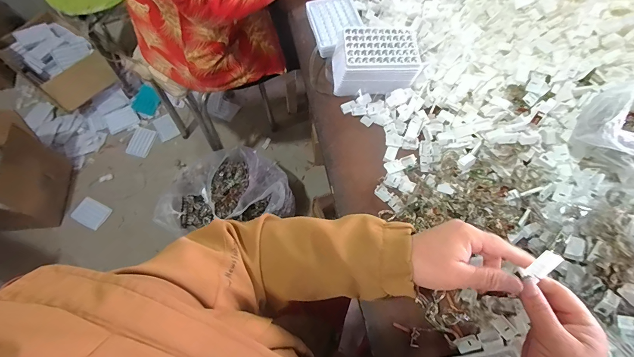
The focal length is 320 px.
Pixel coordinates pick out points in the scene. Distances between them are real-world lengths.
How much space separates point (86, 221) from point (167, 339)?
136.3cm

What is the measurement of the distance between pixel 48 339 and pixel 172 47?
0.73 metres

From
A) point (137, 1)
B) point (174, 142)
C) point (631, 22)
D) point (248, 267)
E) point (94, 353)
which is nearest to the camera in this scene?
point (94, 353)

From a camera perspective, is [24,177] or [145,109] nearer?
[24,177]

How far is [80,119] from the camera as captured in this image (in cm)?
145.8

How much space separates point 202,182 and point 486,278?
96.4cm

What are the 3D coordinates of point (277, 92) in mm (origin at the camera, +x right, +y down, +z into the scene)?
(-178, -385, 1416)

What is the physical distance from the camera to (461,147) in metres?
0.52

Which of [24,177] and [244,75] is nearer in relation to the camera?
[244,75]

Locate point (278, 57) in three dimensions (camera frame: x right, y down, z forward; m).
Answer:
(-0.098, -0.306, 0.797)

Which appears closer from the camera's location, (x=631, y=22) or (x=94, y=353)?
(x=94, y=353)

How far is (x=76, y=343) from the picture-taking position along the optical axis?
0.601ft

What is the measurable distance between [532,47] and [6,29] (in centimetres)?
232.8

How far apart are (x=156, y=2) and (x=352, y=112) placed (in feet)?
1.62

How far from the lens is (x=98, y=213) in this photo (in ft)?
4.25

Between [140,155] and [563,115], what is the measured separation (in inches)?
57.15

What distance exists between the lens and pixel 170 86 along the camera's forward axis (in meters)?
0.92

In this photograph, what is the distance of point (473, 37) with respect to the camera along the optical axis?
57.5cm

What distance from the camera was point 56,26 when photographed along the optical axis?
152.6 centimetres

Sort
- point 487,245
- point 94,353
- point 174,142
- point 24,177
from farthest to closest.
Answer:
point 174,142
point 24,177
point 487,245
point 94,353

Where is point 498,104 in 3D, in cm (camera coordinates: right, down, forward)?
(29.8, -12.2, 51.9)

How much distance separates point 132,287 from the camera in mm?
219

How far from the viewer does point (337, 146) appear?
0.54 meters
